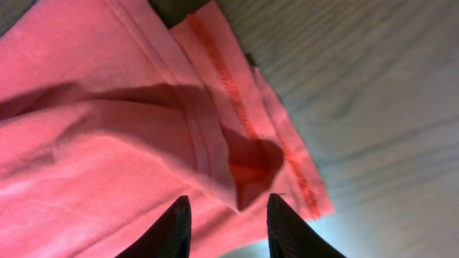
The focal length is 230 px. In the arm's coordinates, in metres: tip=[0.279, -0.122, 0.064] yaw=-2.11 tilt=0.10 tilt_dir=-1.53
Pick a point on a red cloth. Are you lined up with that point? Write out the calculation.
Red cloth: at (145, 122)
Where the gripper would land: (219, 140)
Gap right in the image ≈ -0.047 m
Gap up in the image ≈ 0.015 m
Image right, in the arm's axes = (cos(yaw), sin(yaw)) = (cos(-2.11), sin(-2.11)) = (-0.513, -0.858)
Image up, in the arm's axes = (-sin(yaw), cos(yaw)) = (0.858, -0.513)
Move = gap right · image right + gap up · image up = -0.047 · (-0.513, -0.858) + 0.015 · (0.858, -0.513) = (0.037, 0.033) m
Goal = tip + move = (0.279, -0.122) + (0.037, 0.033) = (0.316, -0.089) m
Length of the move = √(0.037² + 0.033²) = 0.050 m
Lined up (within 0.02 m)? 0.050 ≥ 0.02, so no
